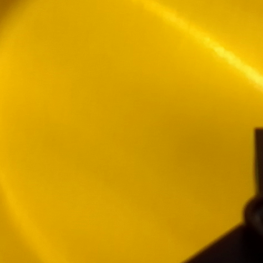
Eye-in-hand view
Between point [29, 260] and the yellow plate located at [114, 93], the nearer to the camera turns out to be the yellow plate located at [114, 93].
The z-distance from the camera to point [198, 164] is 0.31 m.
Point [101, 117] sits 0.32 m from the camera.
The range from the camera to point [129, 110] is 0.31 m.
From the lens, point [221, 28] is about 0.27 m away.
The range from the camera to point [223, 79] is 0.28 m.
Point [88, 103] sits 0.32 m from the camera.
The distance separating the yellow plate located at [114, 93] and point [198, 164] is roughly 0.06 m.
